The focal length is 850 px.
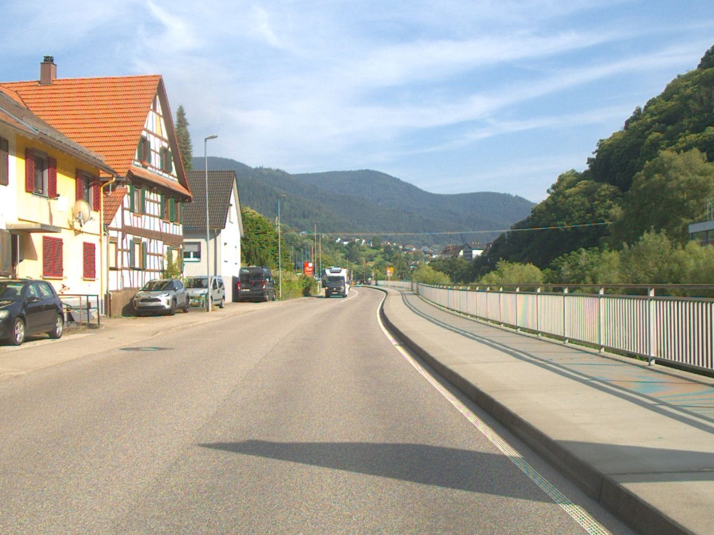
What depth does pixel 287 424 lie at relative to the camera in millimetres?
9308

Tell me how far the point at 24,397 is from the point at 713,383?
9081 millimetres

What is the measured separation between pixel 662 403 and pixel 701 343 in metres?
2.65

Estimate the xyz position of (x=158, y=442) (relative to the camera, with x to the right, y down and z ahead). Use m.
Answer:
(-1.94, 1.63, 8.22)

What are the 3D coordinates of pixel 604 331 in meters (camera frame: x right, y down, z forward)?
(4.49, 1.11, 15.52)

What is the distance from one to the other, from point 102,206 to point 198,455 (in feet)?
89.2

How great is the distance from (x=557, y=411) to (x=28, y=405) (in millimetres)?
6527

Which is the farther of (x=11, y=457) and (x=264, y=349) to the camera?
(x=264, y=349)

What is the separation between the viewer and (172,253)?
42912mm

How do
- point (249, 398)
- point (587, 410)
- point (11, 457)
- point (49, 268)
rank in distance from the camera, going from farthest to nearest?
point (49, 268)
point (249, 398)
point (587, 410)
point (11, 457)

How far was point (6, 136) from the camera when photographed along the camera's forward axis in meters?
24.9

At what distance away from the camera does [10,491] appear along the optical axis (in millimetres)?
6191

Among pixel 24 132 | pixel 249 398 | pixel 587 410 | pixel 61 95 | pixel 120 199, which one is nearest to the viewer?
pixel 587 410

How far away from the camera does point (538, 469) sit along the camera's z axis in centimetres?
722

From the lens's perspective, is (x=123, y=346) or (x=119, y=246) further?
(x=119, y=246)

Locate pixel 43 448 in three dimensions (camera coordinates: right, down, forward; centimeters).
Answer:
(-293, 162, 785)

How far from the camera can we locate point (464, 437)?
28.6 feet

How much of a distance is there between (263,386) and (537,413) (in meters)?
5.14

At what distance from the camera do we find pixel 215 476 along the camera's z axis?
22.6 ft

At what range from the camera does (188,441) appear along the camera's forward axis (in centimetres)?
828

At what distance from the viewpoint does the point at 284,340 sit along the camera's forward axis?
23.4 m

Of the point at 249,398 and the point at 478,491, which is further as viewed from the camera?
the point at 249,398

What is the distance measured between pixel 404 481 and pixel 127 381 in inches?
306
